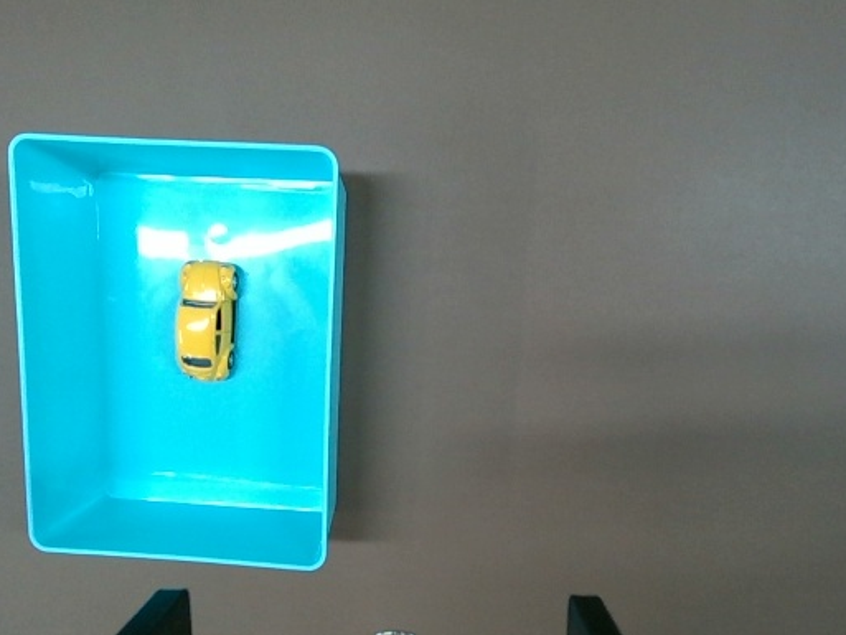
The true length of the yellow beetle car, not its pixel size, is 10.2cm.
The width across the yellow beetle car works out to 4.7cm.
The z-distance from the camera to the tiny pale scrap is 62.2cm.
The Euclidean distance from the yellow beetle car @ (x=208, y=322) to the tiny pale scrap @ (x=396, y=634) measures 34.4cm.
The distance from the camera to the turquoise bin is 51.4cm.
